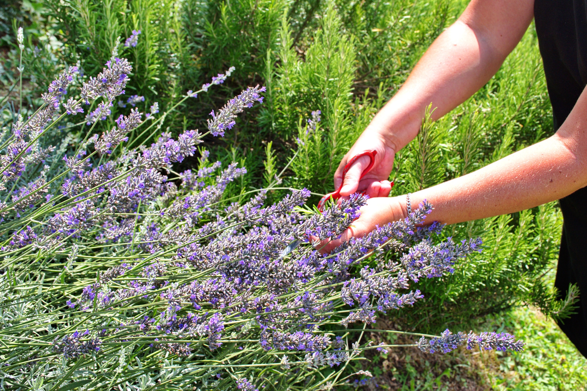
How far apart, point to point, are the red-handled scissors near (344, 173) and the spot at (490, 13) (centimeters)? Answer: 35.0 cm
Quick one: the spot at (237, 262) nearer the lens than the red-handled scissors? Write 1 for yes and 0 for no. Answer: 1
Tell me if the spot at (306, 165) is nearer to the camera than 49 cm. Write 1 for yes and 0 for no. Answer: 0
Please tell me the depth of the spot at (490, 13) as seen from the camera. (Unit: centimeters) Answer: 79.9 cm
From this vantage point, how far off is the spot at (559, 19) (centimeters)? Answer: 72.7 cm
